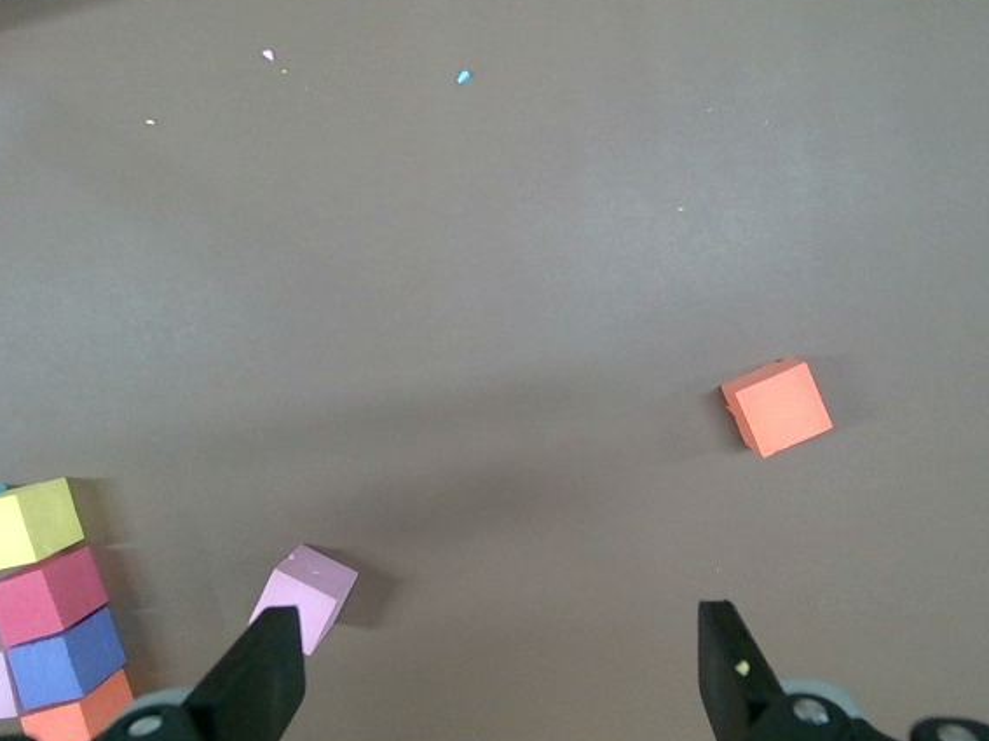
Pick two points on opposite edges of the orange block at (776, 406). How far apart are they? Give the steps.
Real size ≈ 6.7 cm
Edge pixels: (739, 423), (817, 389)
Size in pixels = sqrt((817 - 739)^2 + (423 - 389)^2) = 85 px
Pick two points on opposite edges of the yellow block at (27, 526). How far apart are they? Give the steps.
Real size ≈ 6.6 cm
Edge pixels: (18, 488), (36, 560)
Size in pixels = sqrt((36 - 18)^2 + (560 - 488)^2) = 74 px
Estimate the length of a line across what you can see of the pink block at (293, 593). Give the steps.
Real size ≈ 6.5 cm
Edge pixels: (269, 581), (336, 615)
Size in pixels = sqrt((336 - 269)^2 + (615 - 581)^2) = 75 px
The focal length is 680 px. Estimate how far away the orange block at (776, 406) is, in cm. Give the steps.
Depth = focal length * real size / size in pixels = 680 * 6.7 / 85 = 53.6 cm
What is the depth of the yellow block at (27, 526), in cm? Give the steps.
Depth = focal length * real size / size in pixels = 680 * 6.6 / 74 = 60.6 cm
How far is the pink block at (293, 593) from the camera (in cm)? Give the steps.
Depth = focal length * real size / size in pixels = 680 * 6.5 / 75 = 58.9 cm
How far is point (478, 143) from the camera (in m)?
0.59
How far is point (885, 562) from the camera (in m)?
0.61
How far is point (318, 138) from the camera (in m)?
0.60
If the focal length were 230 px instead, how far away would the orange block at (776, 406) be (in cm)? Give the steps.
Depth = focal length * real size / size in pixels = 230 * 6.7 / 85 = 18.1 cm
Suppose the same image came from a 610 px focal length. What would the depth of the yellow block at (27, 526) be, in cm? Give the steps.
Depth = focal length * real size / size in pixels = 610 * 6.6 / 74 = 54.4 cm
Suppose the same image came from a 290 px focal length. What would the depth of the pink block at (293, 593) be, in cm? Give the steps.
Depth = focal length * real size / size in pixels = 290 * 6.5 / 75 = 25.1 cm
